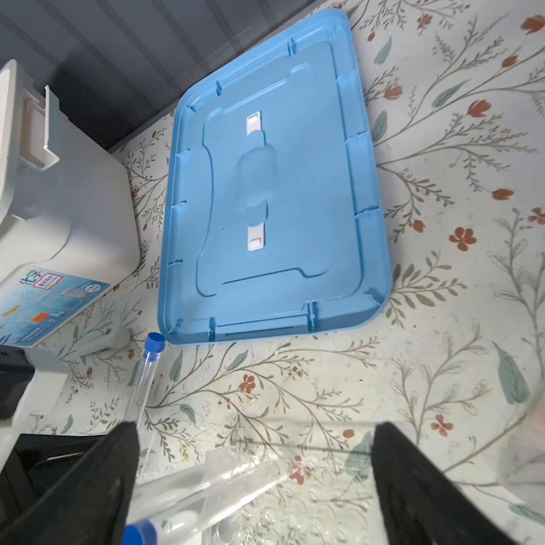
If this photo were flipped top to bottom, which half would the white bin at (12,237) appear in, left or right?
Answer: left
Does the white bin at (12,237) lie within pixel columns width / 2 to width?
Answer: no
